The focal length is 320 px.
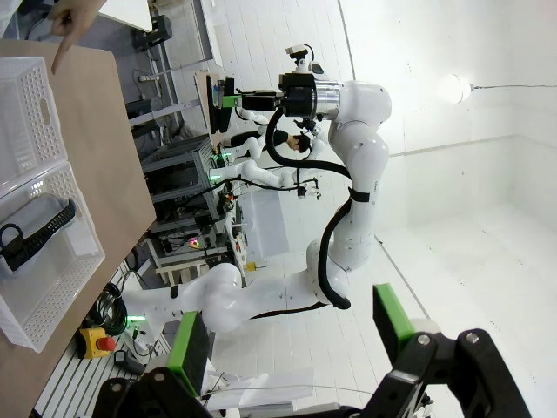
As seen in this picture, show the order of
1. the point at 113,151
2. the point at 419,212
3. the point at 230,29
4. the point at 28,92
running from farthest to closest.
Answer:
1. the point at 419,212
2. the point at 230,29
3. the point at 113,151
4. the point at 28,92

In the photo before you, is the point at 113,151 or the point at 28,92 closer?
the point at 28,92

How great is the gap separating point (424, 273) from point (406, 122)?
1777mm

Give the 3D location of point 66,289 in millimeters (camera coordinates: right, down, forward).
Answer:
(-374, 133, 477)

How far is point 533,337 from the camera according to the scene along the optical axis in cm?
182.6

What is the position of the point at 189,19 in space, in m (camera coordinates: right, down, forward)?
(-0.893, -2.092, 2.841)

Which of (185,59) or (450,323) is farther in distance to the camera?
(185,59)

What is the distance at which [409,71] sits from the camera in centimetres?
318.7

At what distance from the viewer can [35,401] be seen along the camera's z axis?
36.0 centimetres

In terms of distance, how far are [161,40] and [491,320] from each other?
3956mm

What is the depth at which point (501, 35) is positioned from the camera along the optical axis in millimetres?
2829

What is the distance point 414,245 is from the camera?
3.686 meters

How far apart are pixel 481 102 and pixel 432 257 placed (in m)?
2.120

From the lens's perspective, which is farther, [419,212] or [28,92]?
[419,212]

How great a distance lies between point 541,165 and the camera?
296.6 centimetres

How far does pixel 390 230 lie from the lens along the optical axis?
13.461 ft

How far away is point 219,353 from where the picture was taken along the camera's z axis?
288.7 centimetres

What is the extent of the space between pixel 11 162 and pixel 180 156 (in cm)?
197.8

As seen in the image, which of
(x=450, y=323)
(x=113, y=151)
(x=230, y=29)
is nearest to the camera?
(x=113, y=151)

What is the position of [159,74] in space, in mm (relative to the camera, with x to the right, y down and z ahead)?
(-1172, -1460, 2902)

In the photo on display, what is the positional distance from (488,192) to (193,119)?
4.113 metres

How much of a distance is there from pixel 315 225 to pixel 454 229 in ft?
6.156

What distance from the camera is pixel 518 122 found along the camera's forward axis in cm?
326.9
